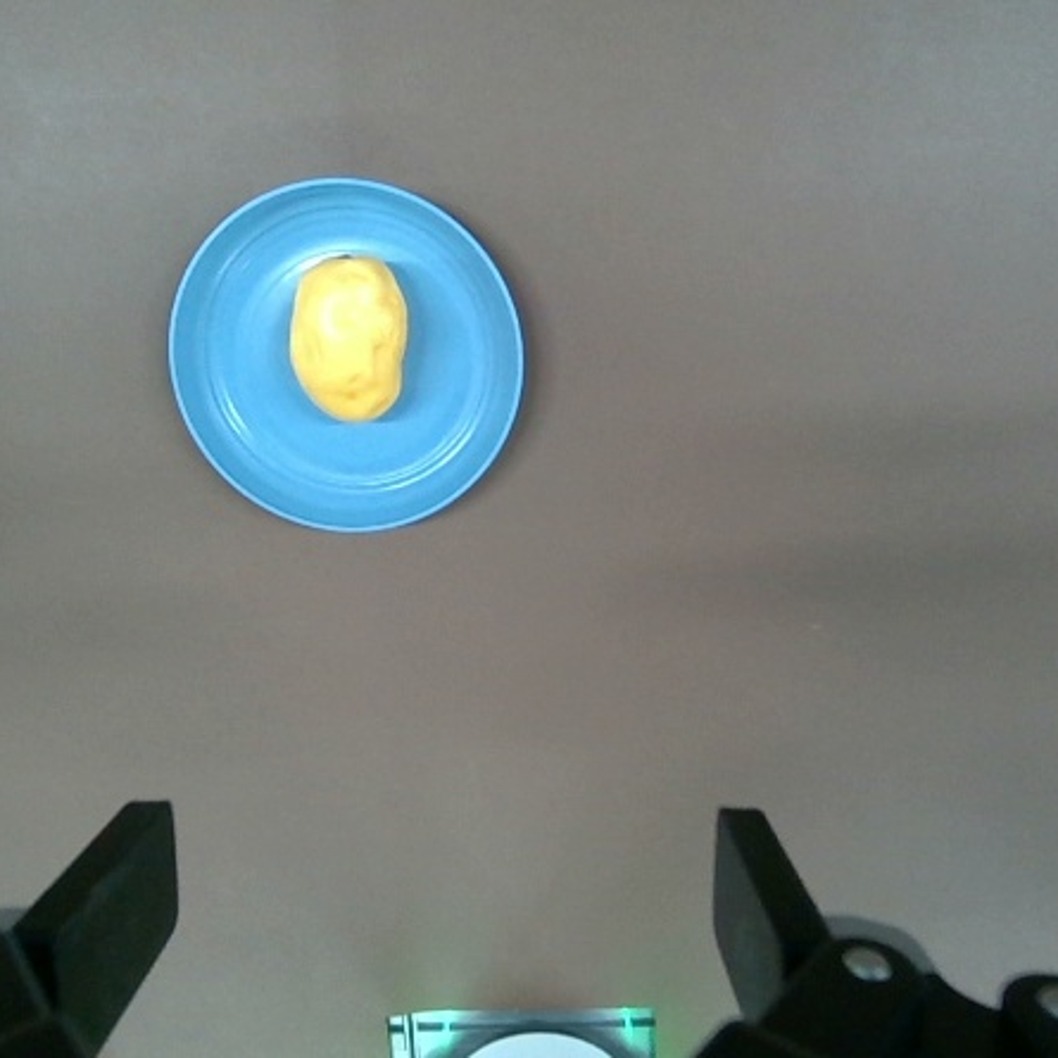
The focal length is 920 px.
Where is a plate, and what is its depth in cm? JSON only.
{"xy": [326, 474], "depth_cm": 54.9}
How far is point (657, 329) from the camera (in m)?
0.534
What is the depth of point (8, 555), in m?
0.572
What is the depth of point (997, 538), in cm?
56.3
